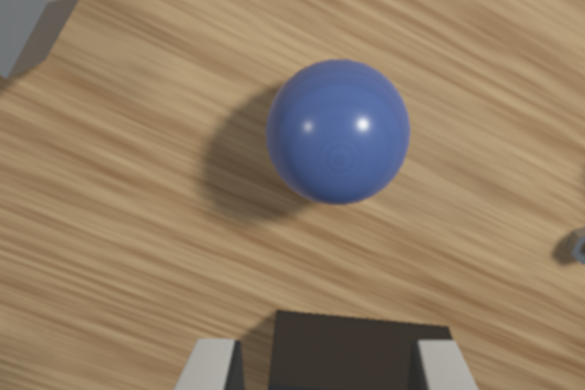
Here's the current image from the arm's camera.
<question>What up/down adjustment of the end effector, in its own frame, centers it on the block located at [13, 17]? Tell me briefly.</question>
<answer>Looks like 35 mm up.</answer>
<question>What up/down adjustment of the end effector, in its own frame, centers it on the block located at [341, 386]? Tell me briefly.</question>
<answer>Looks like 118 mm down.</answer>
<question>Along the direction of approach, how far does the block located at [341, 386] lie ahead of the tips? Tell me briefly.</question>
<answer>Estimated 120 mm.</answer>
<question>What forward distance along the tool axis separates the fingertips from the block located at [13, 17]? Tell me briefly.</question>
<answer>Approx. 139 mm.</answer>
